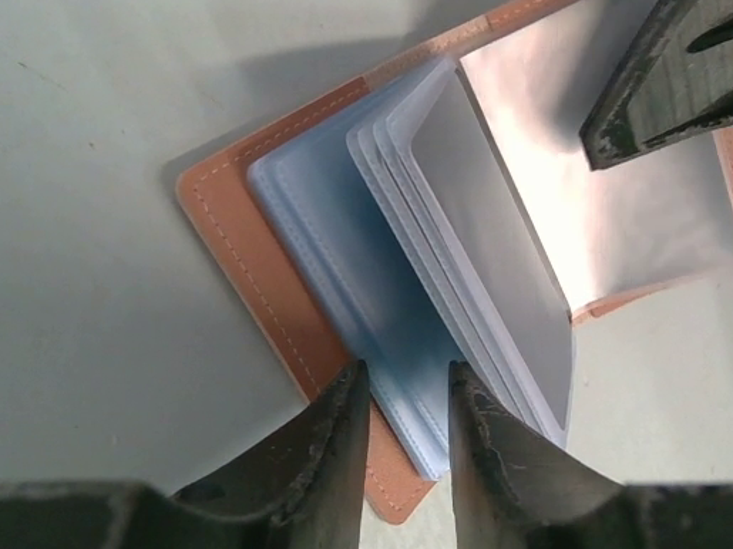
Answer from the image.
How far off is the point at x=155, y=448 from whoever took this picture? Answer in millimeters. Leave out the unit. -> 128
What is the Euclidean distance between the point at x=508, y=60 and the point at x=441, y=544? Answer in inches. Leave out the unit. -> 5.5
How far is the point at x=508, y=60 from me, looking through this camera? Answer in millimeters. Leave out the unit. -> 171
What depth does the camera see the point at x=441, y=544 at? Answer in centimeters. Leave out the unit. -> 17.3
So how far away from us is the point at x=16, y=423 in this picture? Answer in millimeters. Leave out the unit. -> 114
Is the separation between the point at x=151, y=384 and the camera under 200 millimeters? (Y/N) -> Y.
